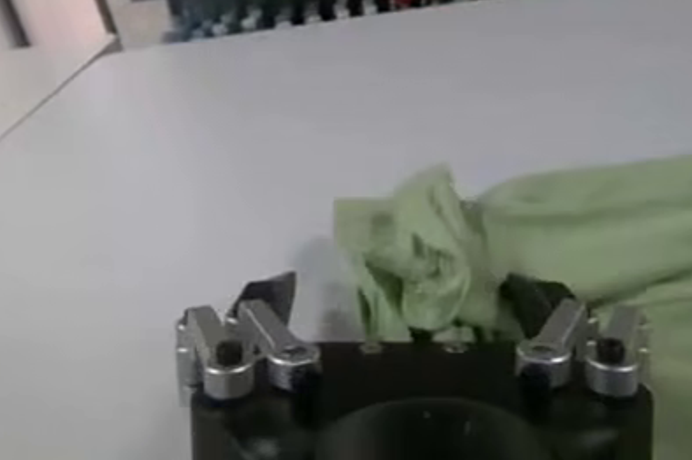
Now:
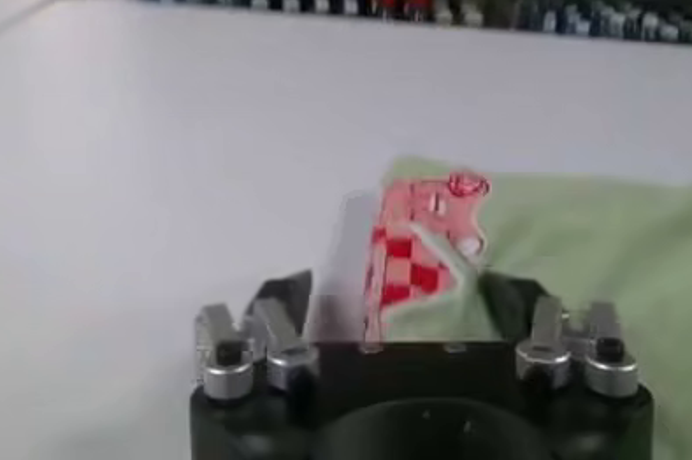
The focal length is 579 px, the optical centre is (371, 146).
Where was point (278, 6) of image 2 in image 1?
[300, 24]
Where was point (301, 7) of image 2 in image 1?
[323, 21]
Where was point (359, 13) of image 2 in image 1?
[376, 13]
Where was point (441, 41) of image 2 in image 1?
[450, 23]
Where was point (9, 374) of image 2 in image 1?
[107, 355]
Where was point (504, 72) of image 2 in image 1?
[509, 33]
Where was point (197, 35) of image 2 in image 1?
[222, 62]
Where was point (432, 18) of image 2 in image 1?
[447, 2]
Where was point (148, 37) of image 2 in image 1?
[179, 73]
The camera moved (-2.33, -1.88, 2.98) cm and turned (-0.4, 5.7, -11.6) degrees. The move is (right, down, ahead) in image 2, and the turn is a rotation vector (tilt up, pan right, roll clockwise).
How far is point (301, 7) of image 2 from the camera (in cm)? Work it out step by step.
Match in image 1: (323, 21)
Lens distortion: small
Corrected for the turn = (323, 21) rotated by (0.4, -5.7, 11.6) degrees = (292, 2)
Parallax in x = 292 - 301 = -9 px, too small to triangulate
Depth ≈ 134.0 cm
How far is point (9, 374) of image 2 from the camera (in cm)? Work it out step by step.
Match in image 1: (107, 355)
Lens distortion: small
Corrected for the turn = (107, 355) rotated by (0.4, -5.7, 11.6) degrees = (-4, 296)
Parallax in y = 296 - 374 = -78 px
Pixels from centre = 296 - 146 = 150 px
Depth = (focal length * move down - pixels from centre * move ahead) / parallax = (579 * (-1.88) - 150 * 2.98) / (-78) = (-1088.52 - 447) / (-78) = -1535.52 / (-78) = 19.7 cm
